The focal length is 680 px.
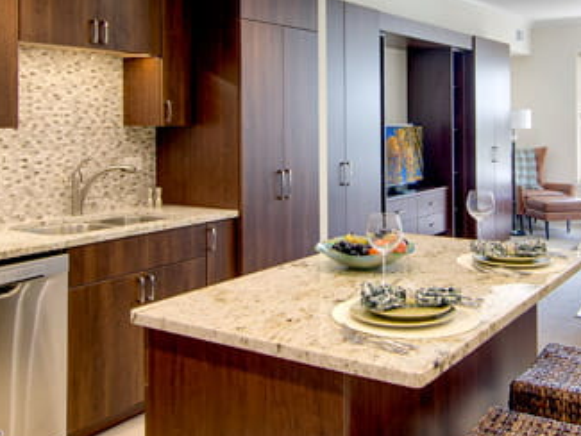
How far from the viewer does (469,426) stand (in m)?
2.18

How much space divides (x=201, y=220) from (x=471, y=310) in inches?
82.5

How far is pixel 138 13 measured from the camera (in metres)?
3.66

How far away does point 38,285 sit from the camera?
2957mm

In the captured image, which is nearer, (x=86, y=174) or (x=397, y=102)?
(x=86, y=174)

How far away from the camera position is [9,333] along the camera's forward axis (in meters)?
2.89

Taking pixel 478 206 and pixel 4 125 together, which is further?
pixel 4 125

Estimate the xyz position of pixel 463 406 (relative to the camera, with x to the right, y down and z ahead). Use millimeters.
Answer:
(547, 584, 2133)

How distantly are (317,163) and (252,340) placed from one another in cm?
282

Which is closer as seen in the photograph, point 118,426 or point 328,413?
point 328,413

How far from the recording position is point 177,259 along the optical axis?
3.58 m

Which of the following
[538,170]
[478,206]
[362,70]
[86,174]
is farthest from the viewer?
[538,170]

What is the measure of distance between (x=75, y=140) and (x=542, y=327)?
3154mm

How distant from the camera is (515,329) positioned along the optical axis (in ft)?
8.23

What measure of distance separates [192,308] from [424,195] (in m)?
4.17

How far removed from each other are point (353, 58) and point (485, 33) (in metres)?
3.03

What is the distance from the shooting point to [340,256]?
2290 millimetres

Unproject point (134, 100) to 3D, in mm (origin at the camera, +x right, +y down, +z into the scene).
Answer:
(-877, -681, 3940)

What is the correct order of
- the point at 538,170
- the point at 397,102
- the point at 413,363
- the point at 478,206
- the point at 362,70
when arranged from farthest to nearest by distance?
1. the point at 538,170
2. the point at 397,102
3. the point at 362,70
4. the point at 478,206
5. the point at 413,363

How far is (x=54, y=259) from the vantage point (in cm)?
301

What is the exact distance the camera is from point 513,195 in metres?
7.80

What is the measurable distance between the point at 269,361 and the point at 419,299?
0.42m

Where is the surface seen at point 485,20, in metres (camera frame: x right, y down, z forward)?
(2.15, -2.18, 7.09)
